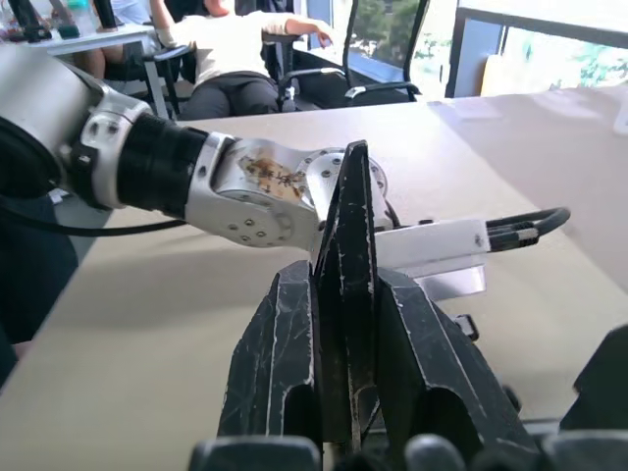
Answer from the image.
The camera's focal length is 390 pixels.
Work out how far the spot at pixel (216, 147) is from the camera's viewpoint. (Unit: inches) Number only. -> 8.8
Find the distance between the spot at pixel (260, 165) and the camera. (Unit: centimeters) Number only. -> 22.4
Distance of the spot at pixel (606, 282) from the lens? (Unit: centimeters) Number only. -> 25.7
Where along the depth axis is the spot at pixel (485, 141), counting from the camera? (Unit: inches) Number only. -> 18.3
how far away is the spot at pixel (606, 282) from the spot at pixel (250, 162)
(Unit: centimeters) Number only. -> 24.8
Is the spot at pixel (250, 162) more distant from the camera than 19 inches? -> nope
